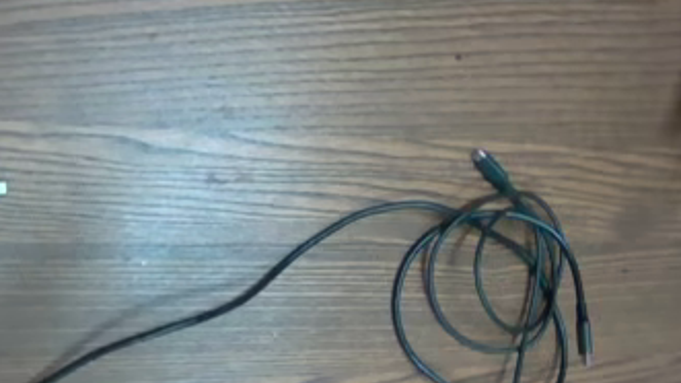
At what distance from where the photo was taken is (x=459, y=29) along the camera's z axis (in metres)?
0.506

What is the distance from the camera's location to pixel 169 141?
1.391 ft

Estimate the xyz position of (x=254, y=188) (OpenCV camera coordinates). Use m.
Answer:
(-0.058, -0.001, 0.441)

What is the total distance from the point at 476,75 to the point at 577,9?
104mm

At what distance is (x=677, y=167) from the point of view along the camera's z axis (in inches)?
22.34

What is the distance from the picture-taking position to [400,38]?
0.488 metres

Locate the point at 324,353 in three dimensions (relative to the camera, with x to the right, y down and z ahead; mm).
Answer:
(-12, 110, 448)

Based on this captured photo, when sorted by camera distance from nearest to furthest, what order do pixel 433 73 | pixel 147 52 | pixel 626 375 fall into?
pixel 147 52
pixel 433 73
pixel 626 375

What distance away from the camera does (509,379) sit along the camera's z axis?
49.8cm

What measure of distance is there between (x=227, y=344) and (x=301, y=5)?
232 millimetres

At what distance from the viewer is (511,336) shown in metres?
0.501

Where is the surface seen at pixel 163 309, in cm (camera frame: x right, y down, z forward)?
(-11.3, 7.5, 41.3)

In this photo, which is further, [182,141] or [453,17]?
[453,17]

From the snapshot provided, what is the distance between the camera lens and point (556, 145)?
0.527m

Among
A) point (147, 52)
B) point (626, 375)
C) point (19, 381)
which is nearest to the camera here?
point (19, 381)

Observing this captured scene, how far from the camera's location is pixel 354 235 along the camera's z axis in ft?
1.520

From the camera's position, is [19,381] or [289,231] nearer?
[19,381]

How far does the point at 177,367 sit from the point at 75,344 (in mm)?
66

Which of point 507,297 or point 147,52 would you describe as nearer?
point 147,52

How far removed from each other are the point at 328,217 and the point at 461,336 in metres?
0.133

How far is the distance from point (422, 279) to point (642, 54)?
259 millimetres

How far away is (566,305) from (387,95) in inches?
8.33

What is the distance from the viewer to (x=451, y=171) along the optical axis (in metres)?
0.494
